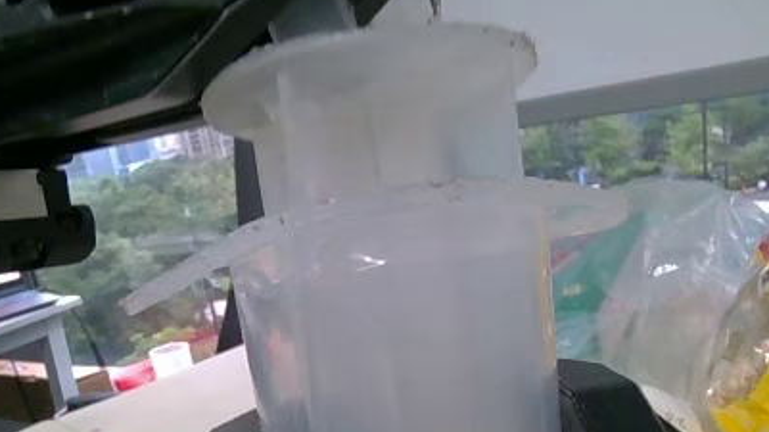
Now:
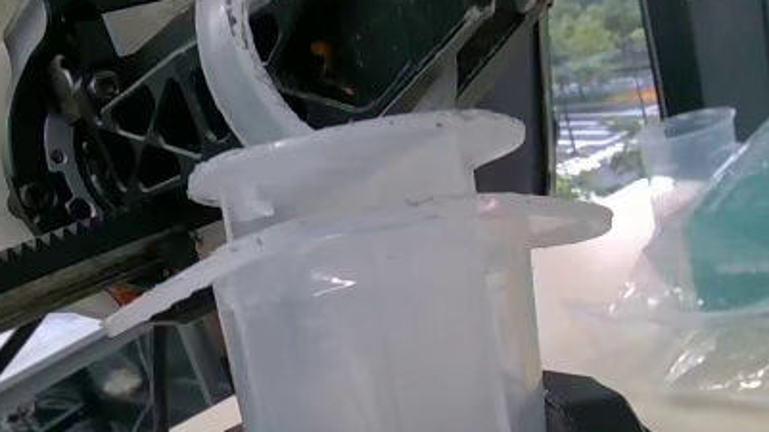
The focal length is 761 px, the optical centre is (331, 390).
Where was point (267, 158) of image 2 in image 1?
moved
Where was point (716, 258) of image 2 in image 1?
hidden
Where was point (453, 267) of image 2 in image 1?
moved
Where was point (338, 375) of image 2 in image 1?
moved
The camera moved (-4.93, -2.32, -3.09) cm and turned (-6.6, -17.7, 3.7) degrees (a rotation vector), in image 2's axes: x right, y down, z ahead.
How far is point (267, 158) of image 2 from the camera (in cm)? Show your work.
In image 1: it moved, so can't triangulate
Depth by eye ≈ 7.6 cm
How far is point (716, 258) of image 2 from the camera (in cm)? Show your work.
In image 1: hidden, so can't triangulate
Depth by eye ≈ 43.9 cm
